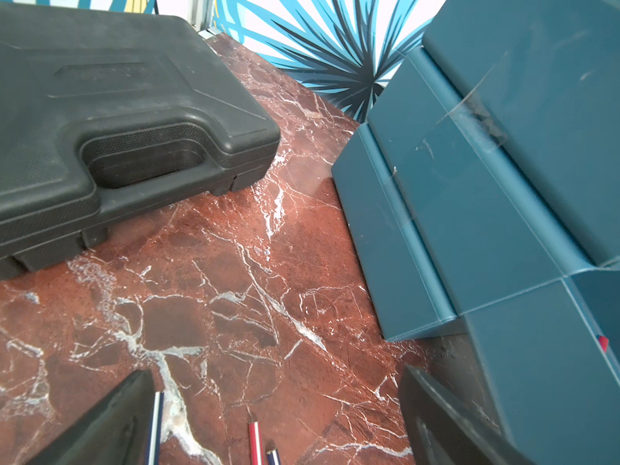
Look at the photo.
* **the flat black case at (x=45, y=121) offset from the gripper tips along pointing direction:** 106 millimeters.
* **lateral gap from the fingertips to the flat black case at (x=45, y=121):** 140 millimeters left.
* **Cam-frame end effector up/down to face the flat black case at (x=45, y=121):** Up.
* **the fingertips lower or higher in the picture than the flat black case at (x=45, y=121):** Lower.
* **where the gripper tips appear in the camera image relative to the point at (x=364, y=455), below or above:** Above.
